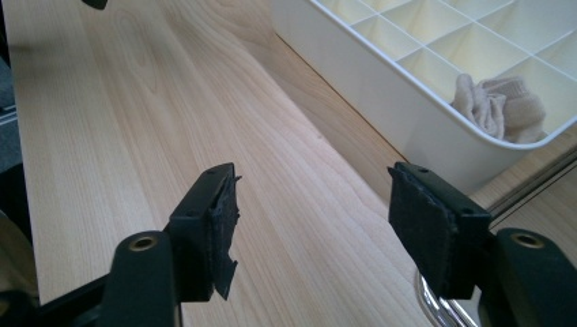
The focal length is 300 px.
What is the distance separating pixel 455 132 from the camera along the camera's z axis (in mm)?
182

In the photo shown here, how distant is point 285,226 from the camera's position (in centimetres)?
21.9

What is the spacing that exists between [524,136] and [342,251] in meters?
0.153

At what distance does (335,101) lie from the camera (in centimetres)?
28.4

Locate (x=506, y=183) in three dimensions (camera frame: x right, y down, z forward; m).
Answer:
(0.172, 0.016, 0.230)

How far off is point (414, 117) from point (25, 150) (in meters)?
0.330

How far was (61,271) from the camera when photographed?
0.676 ft

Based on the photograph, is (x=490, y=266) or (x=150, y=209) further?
(x=150, y=209)

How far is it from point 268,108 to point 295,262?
145 millimetres

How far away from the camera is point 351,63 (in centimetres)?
23.9

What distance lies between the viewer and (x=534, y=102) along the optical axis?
19.4cm

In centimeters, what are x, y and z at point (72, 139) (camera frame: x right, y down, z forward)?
(-19.7, -2.2, 26.8)

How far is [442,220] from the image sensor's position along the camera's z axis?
71 millimetres

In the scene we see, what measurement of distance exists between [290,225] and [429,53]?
18.3cm

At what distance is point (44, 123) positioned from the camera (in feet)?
0.919

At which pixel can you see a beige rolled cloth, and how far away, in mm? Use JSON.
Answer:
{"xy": [500, 108], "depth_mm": 204}

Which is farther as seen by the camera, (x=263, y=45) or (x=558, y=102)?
(x=263, y=45)

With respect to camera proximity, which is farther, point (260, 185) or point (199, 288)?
point (260, 185)
